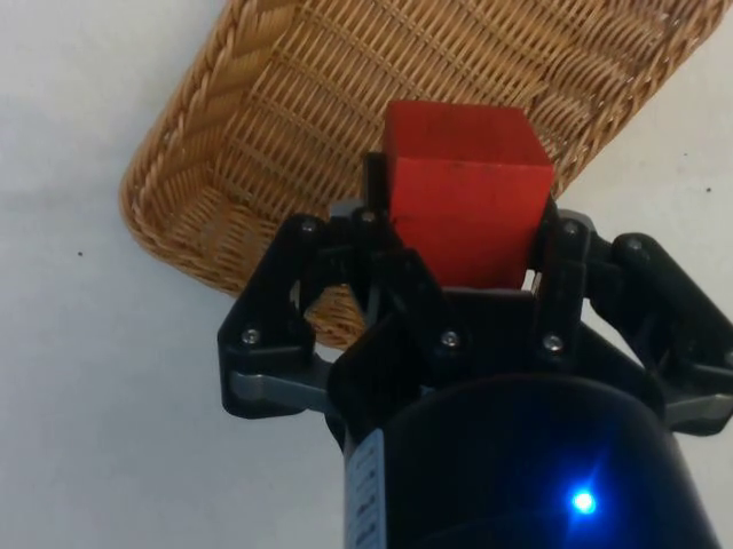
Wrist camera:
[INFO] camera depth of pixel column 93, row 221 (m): 0.42
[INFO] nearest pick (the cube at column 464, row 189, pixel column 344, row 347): cube at column 464, row 189
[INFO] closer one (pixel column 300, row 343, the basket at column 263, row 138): pixel column 300, row 343
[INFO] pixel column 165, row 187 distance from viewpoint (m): 0.36
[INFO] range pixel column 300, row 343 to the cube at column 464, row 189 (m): 0.07
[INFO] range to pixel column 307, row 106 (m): 0.38
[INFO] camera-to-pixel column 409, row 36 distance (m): 0.37
